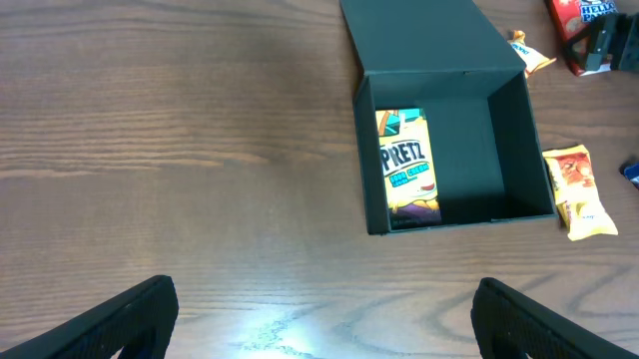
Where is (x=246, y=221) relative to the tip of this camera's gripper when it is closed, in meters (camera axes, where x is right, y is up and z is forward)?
(-0.094, -0.019, 0.311)

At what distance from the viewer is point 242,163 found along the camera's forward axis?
41.9cm

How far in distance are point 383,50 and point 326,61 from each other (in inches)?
3.59

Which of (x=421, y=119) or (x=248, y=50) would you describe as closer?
(x=421, y=119)

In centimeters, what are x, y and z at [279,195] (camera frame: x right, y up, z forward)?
(-5.5, -2.1, 41.5)

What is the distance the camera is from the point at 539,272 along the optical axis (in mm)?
428

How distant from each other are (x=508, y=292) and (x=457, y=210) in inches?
14.77

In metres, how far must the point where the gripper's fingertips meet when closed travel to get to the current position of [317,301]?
0.322

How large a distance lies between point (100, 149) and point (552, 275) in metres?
0.612

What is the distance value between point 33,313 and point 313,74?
444 millimetres

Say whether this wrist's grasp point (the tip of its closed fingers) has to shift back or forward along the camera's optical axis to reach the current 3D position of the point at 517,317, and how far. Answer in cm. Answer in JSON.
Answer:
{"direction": "back", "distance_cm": 2.1}

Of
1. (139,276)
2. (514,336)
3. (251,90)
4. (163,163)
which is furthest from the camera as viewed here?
(251,90)

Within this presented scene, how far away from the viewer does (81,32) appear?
432 mm

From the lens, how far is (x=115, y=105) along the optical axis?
0.418 meters

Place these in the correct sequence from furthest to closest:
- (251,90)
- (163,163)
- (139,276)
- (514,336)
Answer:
(251,90), (163,163), (139,276), (514,336)

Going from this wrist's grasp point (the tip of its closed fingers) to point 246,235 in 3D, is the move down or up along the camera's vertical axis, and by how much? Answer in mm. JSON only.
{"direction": "down", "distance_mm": 36}

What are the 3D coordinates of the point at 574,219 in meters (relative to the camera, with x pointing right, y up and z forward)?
(0.331, -0.053, 0.421)

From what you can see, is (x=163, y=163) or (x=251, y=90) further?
(x=251, y=90)

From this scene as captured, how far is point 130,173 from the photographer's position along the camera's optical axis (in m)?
0.404

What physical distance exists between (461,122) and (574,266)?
247 millimetres

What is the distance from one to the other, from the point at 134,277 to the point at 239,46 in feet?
1.074

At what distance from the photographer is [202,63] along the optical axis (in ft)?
1.440

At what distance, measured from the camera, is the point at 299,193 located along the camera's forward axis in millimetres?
418

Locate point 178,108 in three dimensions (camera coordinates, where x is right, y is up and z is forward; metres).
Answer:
(-0.189, 0.094, 0.425)

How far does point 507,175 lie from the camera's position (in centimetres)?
43.3

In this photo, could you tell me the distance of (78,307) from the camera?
0.371 meters

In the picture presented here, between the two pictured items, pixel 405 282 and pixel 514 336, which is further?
pixel 405 282
